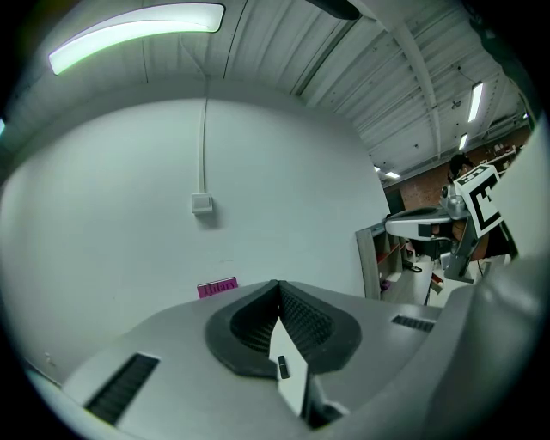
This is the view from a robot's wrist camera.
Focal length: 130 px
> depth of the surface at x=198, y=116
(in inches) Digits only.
24
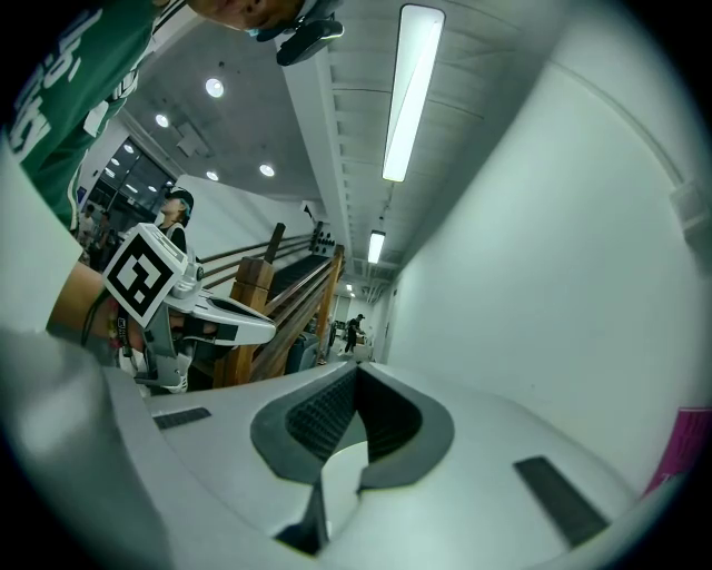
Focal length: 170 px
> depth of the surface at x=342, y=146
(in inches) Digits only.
53
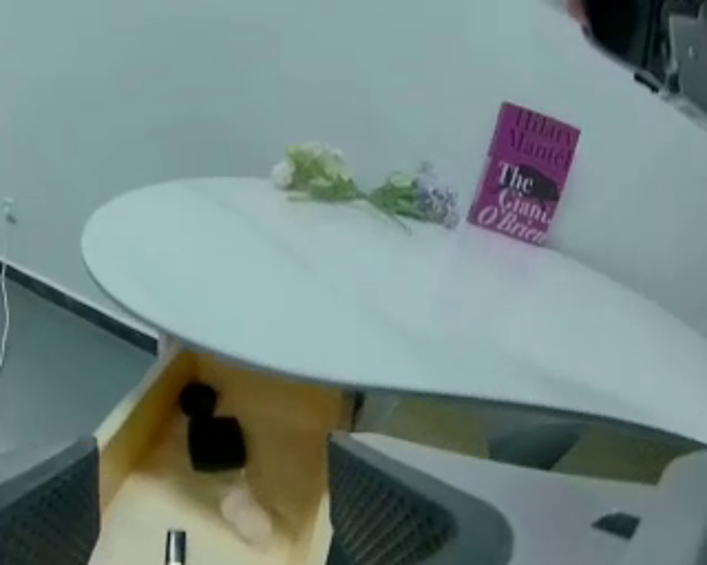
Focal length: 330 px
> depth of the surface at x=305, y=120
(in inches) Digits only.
27
